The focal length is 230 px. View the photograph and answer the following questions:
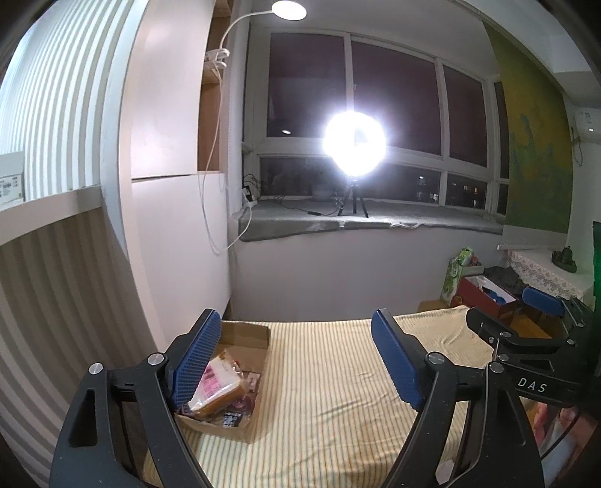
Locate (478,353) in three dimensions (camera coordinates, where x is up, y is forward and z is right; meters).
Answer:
(-0.261, 0.400, 0.460)

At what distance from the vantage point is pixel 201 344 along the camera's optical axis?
93 mm

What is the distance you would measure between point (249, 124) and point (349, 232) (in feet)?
3.685

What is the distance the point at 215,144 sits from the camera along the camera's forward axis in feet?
2.667

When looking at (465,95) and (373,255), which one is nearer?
(373,255)

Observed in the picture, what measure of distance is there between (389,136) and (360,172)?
91.2 centimetres

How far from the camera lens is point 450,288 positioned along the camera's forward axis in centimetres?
103.1

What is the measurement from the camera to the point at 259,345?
0.489m

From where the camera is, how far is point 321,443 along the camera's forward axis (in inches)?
10.50

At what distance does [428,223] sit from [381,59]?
1.493 meters

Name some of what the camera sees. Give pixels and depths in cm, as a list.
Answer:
- brown snack (220, 385): 30.4 cm
- open cardboard box (246, 332): 48.8 cm
- striped tablecloth (319, 394): 36.8 cm

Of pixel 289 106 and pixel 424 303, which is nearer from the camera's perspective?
pixel 424 303

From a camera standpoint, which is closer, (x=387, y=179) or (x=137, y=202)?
(x=137, y=202)

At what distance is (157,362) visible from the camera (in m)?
0.071

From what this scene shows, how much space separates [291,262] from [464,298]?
0.892 meters

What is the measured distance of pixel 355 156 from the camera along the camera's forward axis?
0.946m

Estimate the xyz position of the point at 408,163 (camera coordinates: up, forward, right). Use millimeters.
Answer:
(690, 1603, 899)

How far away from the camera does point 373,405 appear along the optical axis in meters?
0.333
